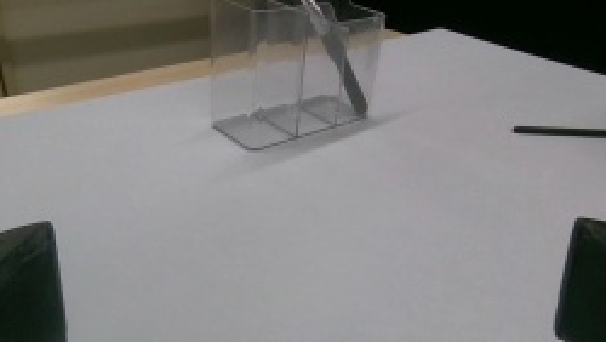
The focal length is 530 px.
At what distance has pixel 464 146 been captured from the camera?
422mm

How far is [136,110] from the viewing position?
1.416 feet

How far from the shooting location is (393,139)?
1.390 ft

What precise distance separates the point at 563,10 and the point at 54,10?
1.220m

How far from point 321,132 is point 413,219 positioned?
0.417 ft

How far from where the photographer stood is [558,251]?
0.310m

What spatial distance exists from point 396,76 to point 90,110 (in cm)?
30.2

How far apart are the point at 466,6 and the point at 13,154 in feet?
3.604

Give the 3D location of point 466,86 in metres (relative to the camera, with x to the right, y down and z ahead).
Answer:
(0.160, -0.083, 0.545)

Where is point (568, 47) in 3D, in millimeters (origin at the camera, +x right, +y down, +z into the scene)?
(501, -233, 1062)

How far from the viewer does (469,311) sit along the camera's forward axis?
258 mm

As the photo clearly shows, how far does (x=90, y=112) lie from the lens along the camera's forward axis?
0.421 metres

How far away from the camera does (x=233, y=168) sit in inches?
14.22

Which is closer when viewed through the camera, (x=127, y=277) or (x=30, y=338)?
(x=30, y=338)

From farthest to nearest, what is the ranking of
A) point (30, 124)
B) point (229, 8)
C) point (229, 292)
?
point (30, 124), point (229, 8), point (229, 292)

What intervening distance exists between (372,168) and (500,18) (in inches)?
36.29

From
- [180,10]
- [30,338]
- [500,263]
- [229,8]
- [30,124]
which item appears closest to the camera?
[30,338]

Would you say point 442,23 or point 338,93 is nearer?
point 338,93

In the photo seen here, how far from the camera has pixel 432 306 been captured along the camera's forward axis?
259 mm

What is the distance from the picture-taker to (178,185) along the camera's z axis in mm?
335

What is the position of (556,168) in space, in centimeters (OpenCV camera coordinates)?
(18.4, -0.1, 40.2)

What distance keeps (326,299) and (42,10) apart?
1.416m
